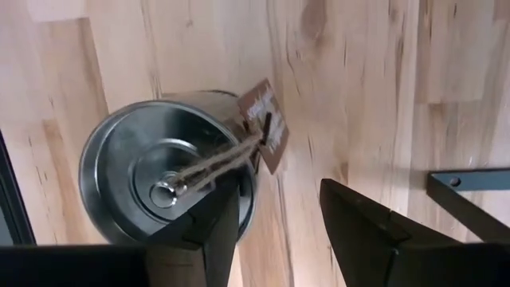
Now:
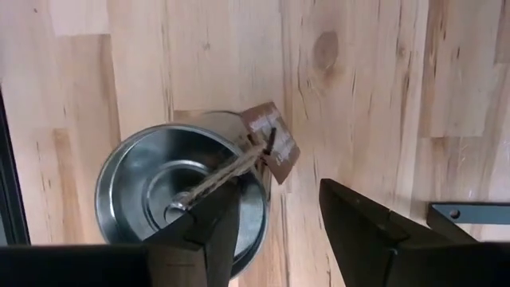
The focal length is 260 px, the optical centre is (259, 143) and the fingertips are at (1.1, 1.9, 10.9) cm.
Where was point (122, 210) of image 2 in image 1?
[110, 191]
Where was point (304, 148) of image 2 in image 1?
[295, 125]
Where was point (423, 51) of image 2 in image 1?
[417, 12]
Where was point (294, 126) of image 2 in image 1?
[285, 101]
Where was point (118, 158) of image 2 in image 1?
[101, 136]
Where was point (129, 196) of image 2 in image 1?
[116, 179]
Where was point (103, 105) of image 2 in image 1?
[91, 92]
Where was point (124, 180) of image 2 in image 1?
[110, 160]
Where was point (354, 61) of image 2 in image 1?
[344, 26]
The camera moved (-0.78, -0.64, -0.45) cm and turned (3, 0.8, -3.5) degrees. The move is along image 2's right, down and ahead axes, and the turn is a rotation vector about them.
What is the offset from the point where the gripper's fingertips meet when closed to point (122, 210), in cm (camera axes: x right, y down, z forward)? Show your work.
In image 1: (110, 191)
Lens distortion: small
Without the rotation = (110, 191) rotated by (-3, -0.8, 3.5) degrees = (100, 196)
Parallax in x = 100 - 122 = -22 px
Pixels from centre = 100 - 259 = -159 px
Depth = (focal length × move right - pixels from centre × move ahead) / parallax = (260 × (-0.78) - (-159) × (-0.45)) / (-22) = (-202.8 - 71.55) / (-22) = -274.35 / (-22) = 12.5 cm
Right of the camera = (x - centre x) × depth / focal length = (122 - 259) × 12.5 / 260 = -6.6 cm
Down from the camera = (y - centre y) × depth / focal length = (210 - 143) × 12.5 / 260 = 3.2 cm
Offset = (right, down, depth) - fingertips = (-6.6, 3.2, 12.5) - (1.1, 1.9, 10.9) = (-7.7, 1.3, 1.6) cm
Would the fingertips close on that exact spot? no
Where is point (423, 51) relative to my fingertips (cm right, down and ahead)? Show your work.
In image 1: (417, 12)
Lens distortion: small
Without the rotation = (417, 12) rotated by (-3, -0.8, 3.5) degrees = (415, 39)
Parallax in y = 39 - 51 = -12 px
Pixels from centre = 39 - 143 = -104 px
Depth = (focal length × move down - pixels from centre × move ahead) / parallax = (260 × (-0.64) - (-104) × (-0.45)) / (-12) = (-166.4 - 46.8) / (-12) = -213.2 / (-12) = 17.8 cm
Right of the camera ≈ 11.4 cm
Down from the camera ≈ -6.4 cm
Offset = (right, down, depth) - fingertips = (11.4, -6.4, 17.8) - (1.1, 1.9, 10.9) = (10.3, -8.3, 6.9) cm
Would the fingertips close on that exact spot? no
